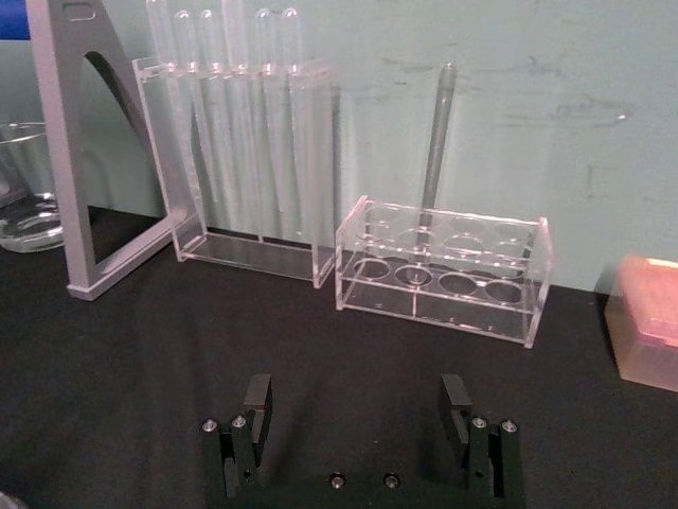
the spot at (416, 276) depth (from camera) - 0.376 m
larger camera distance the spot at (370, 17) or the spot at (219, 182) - the spot at (219, 182)
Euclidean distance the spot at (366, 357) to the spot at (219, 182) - 0.253 m
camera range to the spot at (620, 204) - 0.325 m
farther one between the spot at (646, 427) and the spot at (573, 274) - the spot at (573, 274)
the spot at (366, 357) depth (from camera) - 0.302 m
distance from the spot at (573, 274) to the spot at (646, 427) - 0.148 m
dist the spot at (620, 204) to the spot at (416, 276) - 0.170 m
